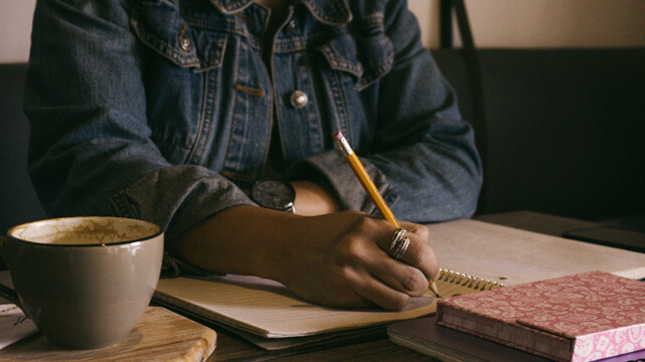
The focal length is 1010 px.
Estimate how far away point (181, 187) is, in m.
0.92
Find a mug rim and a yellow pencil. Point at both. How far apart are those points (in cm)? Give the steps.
Mug rim: pixel (87, 244), depth ≈ 66.7 cm
Yellow pencil: pixel (367, 184), depth ≈ 83.7 cm
Difference across the image ≈ 19.7 cm
Depth difference = 83.7 - 66.7 = 17.0 cm
Total distance = √(difference across the image² + depth difference²) = √(19.7² + 17.0²) = 26.0 cm
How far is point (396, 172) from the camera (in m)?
1.19
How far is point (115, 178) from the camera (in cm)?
97.5
